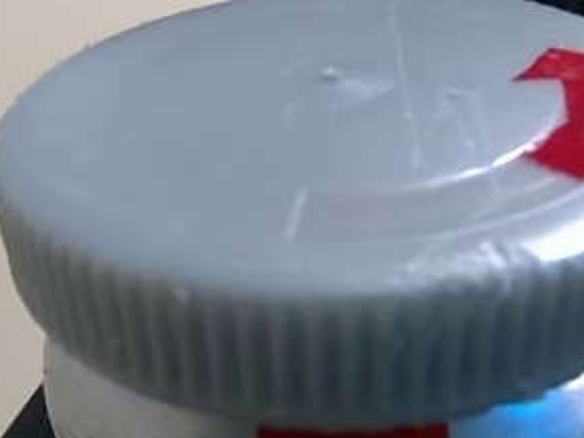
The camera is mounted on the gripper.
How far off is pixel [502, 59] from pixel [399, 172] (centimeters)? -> 2.3
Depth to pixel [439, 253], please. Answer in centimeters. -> 5.4
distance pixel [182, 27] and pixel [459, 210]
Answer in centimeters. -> 4.5
